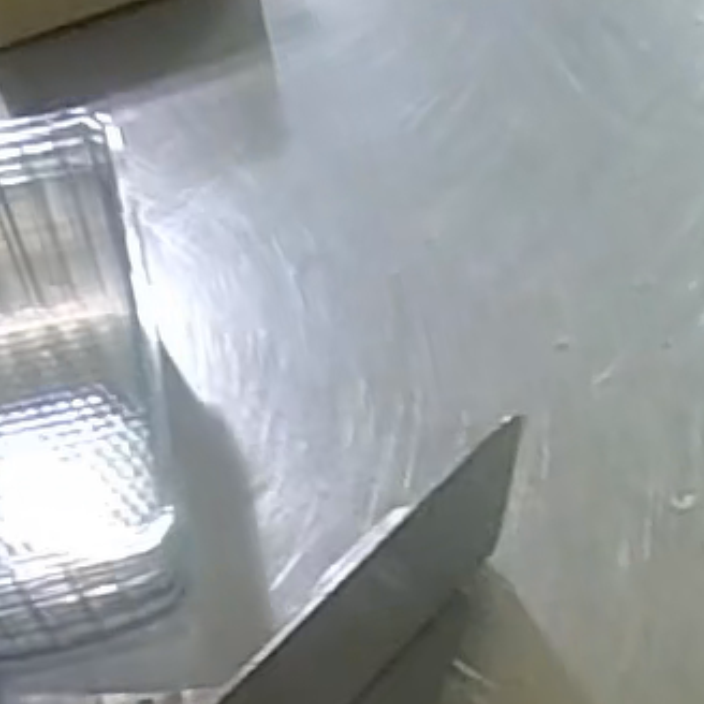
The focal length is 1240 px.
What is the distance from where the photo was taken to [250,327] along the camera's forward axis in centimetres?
62.5

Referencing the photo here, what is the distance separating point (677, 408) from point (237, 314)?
0.727 ft

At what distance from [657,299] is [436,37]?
22.9 cm

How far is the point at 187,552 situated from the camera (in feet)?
1.828

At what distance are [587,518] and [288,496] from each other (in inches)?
5.37

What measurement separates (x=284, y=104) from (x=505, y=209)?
146mm

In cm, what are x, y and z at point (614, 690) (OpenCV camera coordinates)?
(10.9, 14.0, 51.2)

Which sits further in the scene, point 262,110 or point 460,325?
point 262,110

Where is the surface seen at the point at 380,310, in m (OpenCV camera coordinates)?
(0.015, -0.021, 0.638)

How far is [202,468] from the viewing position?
1.893 ft

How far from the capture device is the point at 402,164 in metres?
0.700

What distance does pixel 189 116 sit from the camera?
2.335 feet

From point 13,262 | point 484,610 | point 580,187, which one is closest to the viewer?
point 484,610

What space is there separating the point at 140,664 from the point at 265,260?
22.2cm

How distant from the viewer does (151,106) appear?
712 millimetres

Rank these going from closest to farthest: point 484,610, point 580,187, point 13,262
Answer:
point 484,610 → point 13,262 → point 580,187

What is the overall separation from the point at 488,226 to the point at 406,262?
5.2 centimetres

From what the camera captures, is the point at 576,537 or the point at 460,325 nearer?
the point at 576,537

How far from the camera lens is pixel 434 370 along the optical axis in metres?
0.617

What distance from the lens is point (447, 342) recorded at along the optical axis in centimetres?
62.8

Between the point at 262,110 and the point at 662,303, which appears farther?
the point at 262,110

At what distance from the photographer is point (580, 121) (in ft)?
2.332

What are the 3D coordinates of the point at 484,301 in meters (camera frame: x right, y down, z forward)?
(0.068, -0.026, 0.643)
